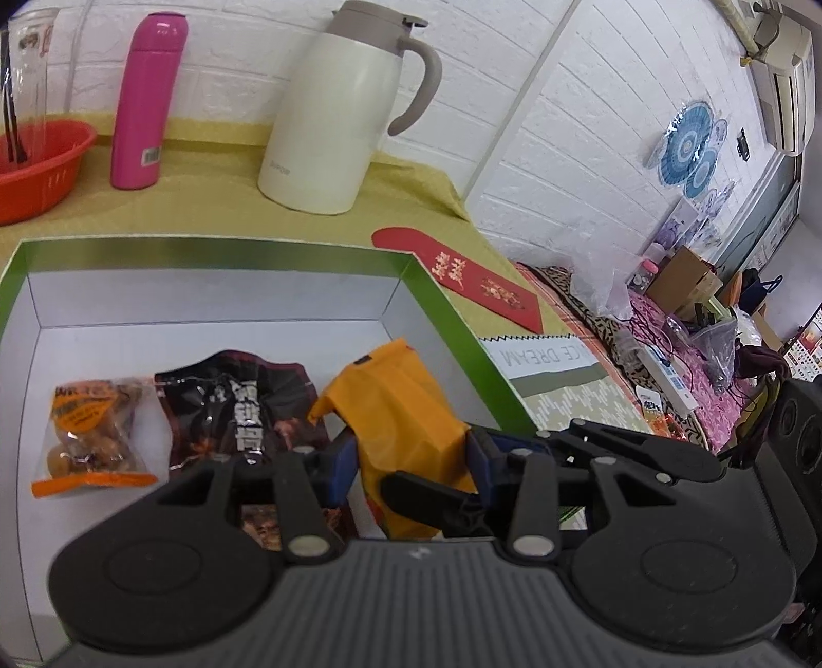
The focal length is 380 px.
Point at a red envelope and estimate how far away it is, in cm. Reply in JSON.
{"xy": [461, 274], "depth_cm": 45.3}
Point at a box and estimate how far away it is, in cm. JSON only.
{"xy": [672, 286], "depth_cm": 121.2}
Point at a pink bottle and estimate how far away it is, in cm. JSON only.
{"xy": [144, 114], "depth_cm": 25.8}
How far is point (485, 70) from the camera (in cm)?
48.5
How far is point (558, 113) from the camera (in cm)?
60.1
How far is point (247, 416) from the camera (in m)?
0.175
